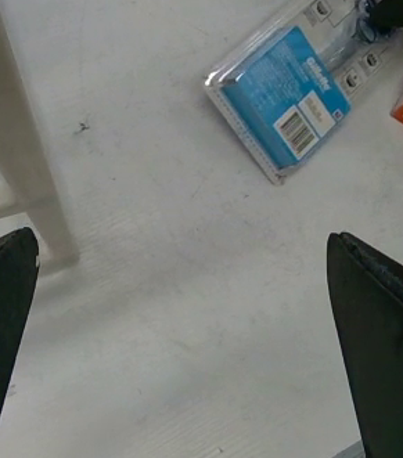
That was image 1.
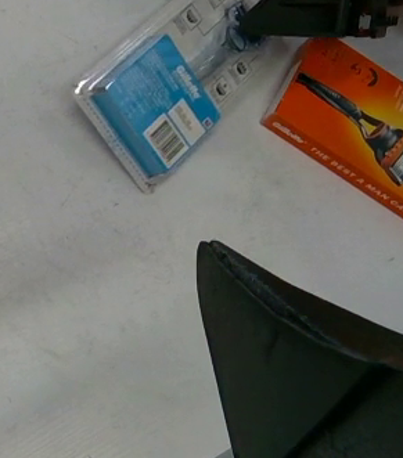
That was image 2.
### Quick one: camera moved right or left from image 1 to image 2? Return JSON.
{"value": "right"}

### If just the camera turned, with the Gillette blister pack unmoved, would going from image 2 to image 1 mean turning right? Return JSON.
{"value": "no"}

